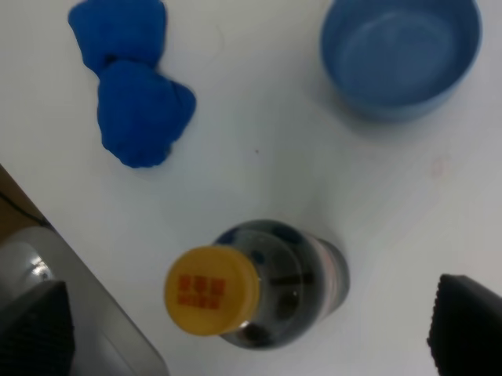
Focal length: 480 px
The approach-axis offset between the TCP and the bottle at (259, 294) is 0.046 metres.
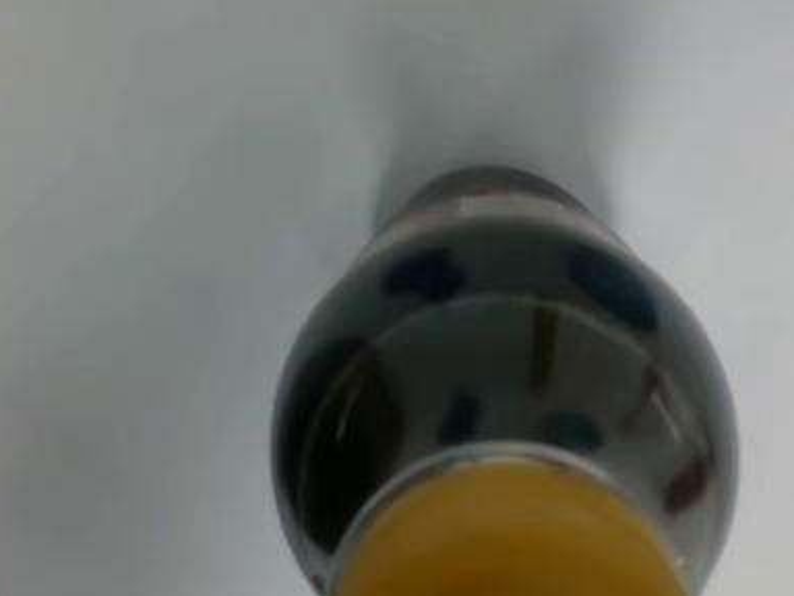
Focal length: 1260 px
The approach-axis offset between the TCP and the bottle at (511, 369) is 0.028 metres.
